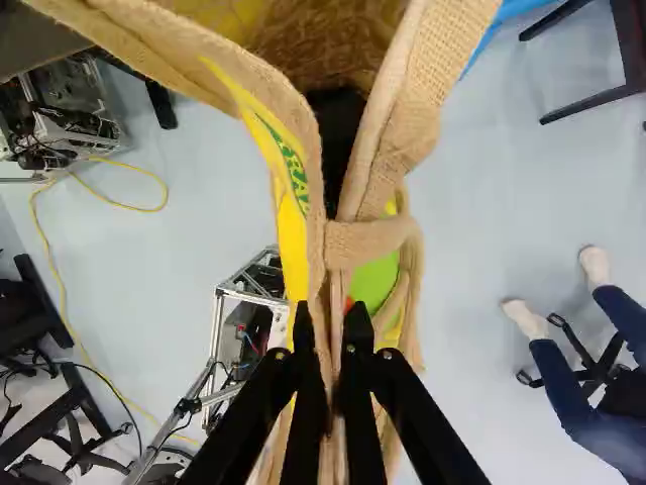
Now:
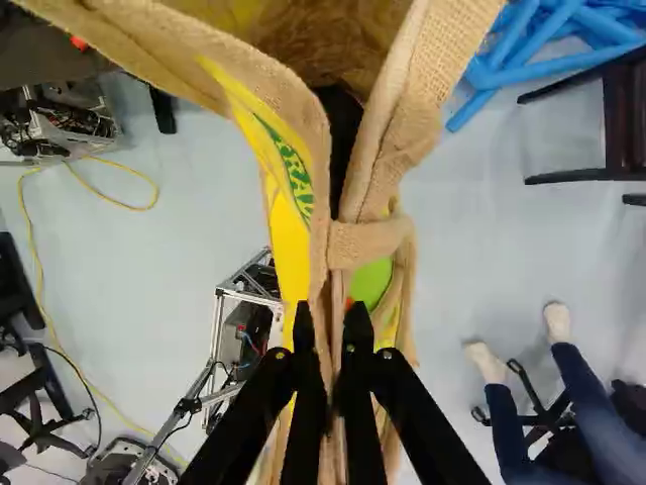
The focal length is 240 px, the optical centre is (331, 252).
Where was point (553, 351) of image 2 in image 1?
[595, 297]
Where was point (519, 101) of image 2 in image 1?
[521, 38]
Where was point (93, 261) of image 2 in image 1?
[112, 270]
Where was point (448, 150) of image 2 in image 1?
[455, 99]
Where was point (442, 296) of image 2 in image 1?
[469, 256]
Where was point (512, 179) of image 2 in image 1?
[525, 120]
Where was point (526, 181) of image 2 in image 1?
[540, 120]
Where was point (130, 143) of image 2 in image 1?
[134, 144]
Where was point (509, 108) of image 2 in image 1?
[512, 47]
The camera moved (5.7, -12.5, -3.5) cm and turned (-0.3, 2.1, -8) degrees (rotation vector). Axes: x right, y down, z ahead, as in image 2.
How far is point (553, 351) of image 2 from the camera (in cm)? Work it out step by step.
Same point in image 1: (595, 297)
Lens distortion: too large to triangulate
Estimated depth ≈ 118.0 cm
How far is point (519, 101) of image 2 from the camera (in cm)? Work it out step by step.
Same point in image 1: (521, 38)
Lens distortion: too large to triangulate
Estimated depth ≈ 102.3 cm
